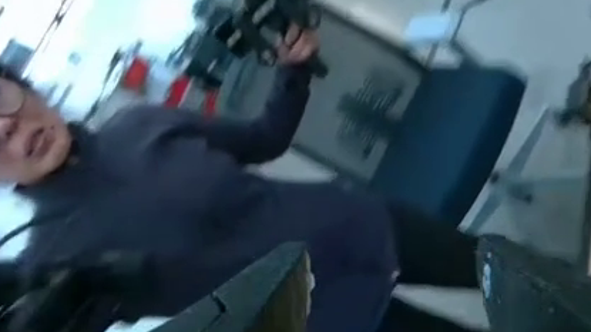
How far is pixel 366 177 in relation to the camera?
1.678m

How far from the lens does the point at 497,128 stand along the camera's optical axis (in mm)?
1179

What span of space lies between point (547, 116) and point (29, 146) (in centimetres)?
161.2

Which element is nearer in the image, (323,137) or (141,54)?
(323,137)

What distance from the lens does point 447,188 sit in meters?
1.203

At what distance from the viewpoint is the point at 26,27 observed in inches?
137.80

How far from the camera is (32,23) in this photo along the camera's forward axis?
11.513ft

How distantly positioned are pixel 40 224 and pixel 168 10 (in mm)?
3367

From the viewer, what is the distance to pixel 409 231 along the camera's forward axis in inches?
32.14

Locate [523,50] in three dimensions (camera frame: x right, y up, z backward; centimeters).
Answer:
(98.3, 49.9, -189.4)

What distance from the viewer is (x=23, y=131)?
2.105 ft

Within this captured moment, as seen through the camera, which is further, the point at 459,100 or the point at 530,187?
the point at 530,187

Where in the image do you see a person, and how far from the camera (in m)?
(175, 215), 0.637 m

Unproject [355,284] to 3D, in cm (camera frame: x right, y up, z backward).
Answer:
(9.5, -18.5, -71.4)

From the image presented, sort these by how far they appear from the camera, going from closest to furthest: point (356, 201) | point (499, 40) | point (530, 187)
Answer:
point (356, 201) < point (530, 187) < point (499, 40)

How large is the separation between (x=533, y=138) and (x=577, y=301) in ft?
5.802

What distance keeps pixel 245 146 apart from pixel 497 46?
5.680 ft

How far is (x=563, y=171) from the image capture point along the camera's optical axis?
1.434 m
